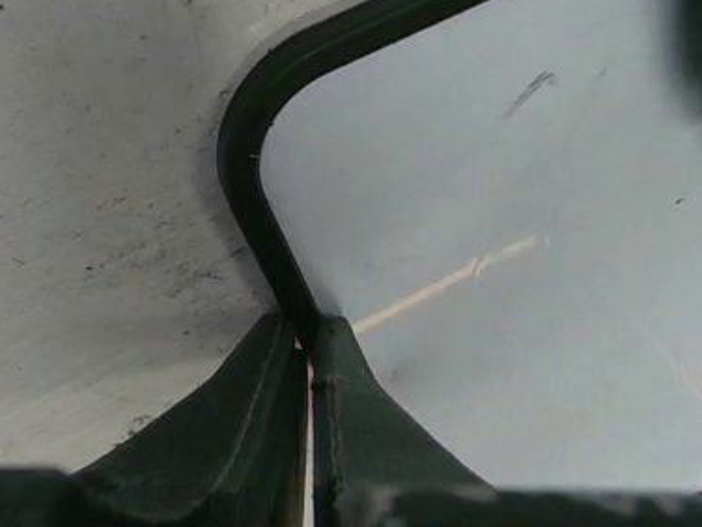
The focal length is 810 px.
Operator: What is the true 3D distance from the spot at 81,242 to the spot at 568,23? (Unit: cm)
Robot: Looks like 8.3 cm.
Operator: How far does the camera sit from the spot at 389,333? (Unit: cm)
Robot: I'd estimate 15.9 cm.
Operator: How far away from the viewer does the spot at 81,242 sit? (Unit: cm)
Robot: Approximately 12.3 cm.
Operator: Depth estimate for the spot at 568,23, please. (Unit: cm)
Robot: Maybe 12.6 cm.
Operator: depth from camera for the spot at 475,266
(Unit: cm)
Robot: Looks like 15.5 cm.
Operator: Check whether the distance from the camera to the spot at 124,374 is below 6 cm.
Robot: no
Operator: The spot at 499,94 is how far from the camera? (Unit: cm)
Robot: Somewhere near 13.0 cm.
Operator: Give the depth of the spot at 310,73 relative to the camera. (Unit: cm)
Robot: It's about 11.6 cm away.
